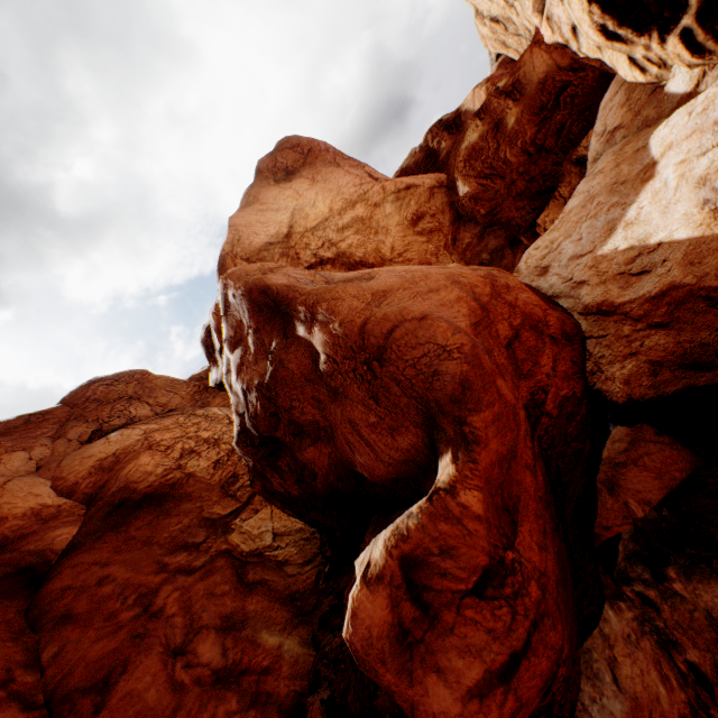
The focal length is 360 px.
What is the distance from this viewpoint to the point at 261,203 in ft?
74.6

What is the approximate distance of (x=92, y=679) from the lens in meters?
9.61

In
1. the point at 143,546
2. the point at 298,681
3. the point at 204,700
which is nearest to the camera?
the point at 204,700

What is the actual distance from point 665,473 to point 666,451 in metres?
0.62

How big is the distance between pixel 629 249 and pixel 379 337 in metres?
7.64

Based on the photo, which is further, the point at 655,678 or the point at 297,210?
the point at 297,210

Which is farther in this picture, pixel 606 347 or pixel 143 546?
pixel 143 546

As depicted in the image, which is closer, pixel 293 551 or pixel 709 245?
pixel 709 245

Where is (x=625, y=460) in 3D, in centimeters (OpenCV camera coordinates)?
(799, 304, 1077)

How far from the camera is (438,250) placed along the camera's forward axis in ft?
69.9

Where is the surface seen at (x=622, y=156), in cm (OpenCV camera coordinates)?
(706, -543, 963)

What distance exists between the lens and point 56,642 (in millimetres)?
10023

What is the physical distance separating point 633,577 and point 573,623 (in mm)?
7518

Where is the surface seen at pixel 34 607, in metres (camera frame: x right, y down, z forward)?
(-9.61, 7.35, 10.62)

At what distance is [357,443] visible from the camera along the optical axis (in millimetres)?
6953

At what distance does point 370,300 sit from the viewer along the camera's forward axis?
686 cm

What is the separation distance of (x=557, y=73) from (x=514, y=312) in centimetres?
1712

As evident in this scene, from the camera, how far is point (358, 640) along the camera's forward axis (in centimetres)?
520

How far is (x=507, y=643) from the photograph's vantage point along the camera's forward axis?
535cm

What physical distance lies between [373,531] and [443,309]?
6.37 metres

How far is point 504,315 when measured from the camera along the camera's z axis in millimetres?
7566

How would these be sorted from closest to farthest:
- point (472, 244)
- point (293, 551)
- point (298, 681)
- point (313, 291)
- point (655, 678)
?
point (313, 291)
point (655, 678)
point (298, 681)
point (293, 551)
point (472, 244)

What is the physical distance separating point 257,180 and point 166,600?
24396 millimetres
